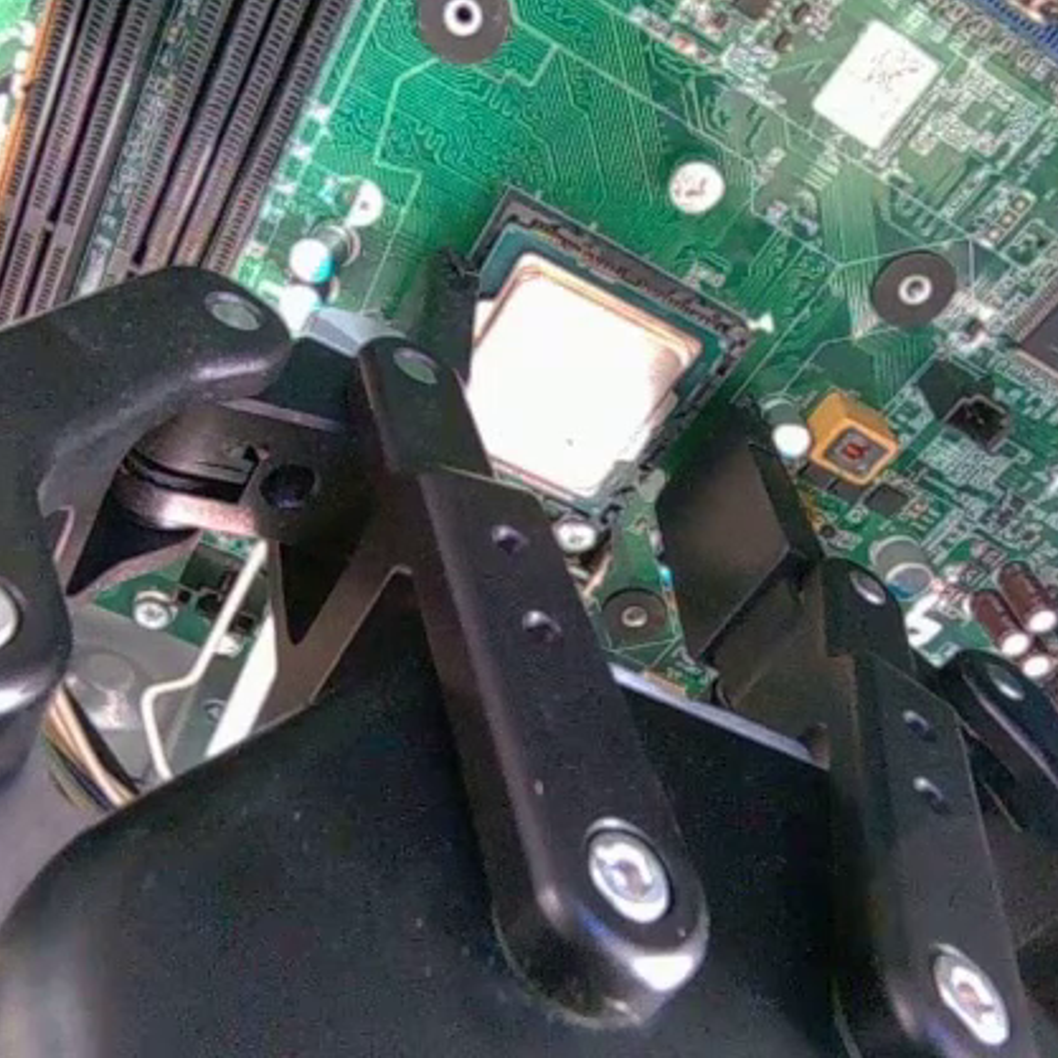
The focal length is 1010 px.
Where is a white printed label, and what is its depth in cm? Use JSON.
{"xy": [886, 69], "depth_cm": 13.0}
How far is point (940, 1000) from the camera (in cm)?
6.6
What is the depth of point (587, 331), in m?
0.145
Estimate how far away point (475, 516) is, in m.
0.088
